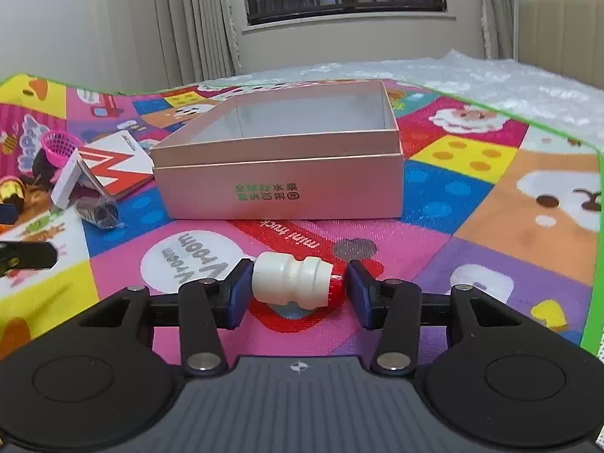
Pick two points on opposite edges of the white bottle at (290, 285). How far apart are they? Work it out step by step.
Real size ≈ 2.0 cm
Endpoints: (288, 303), (294, 257)
Size in pixels = √((294 − 288)² + (303 − 257)²) = 46 px
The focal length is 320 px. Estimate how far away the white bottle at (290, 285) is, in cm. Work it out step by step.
Depth = focal length × real size ÷ size in pixels = 320 × 2.0 ÷ 46 = 13.9 cm
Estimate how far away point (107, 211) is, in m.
0.262
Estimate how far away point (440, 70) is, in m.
0.889
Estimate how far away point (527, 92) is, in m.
0.564
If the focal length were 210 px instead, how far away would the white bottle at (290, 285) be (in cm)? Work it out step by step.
Depth = focal length × real size ÷ size in pixels = 210 × 2.0 ÷ 46 = 9.1 cm
